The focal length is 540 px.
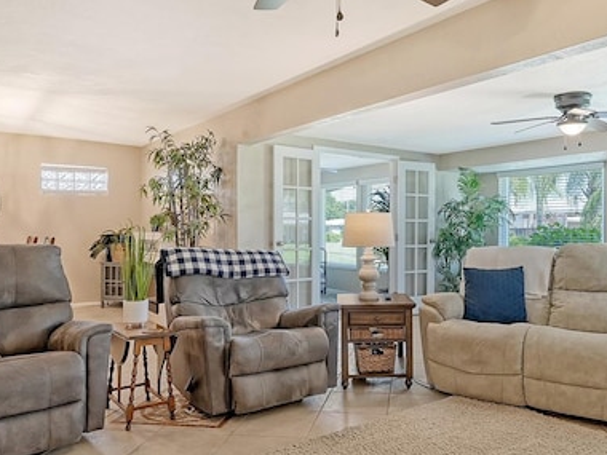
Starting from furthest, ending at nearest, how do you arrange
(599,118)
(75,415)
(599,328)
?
(599,118) > (599,328) > (75,415)

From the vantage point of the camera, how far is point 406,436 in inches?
112

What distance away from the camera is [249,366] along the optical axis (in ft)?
10.5

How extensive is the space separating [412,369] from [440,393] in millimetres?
402

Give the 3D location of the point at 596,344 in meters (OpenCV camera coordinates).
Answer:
(1.71, 0.68, 2.96)

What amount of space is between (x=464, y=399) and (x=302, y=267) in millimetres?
3003

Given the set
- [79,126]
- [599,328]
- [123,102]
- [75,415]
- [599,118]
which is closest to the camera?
[75,415]

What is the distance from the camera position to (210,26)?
333 centimetres

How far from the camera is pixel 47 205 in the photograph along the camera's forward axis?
293 inches

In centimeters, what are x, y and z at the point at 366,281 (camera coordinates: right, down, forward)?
(48, 41, 403)

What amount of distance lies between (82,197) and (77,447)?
5.33 m

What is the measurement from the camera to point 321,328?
359 centimetres

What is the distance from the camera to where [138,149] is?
26.5ft

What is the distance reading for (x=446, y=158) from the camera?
7350 millimetres

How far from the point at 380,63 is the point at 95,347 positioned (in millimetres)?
2480

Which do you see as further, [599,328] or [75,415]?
[599,328]

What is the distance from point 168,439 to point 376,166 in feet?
19.8

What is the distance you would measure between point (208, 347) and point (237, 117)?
2975 millimetres

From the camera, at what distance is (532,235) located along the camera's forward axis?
663cm

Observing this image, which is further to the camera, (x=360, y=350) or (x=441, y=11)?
(x=360, y=350)

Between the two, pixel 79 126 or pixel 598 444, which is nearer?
pixel 598 444

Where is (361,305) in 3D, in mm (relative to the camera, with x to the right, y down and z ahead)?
(422, 556, 3792)

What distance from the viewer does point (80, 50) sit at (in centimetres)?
386
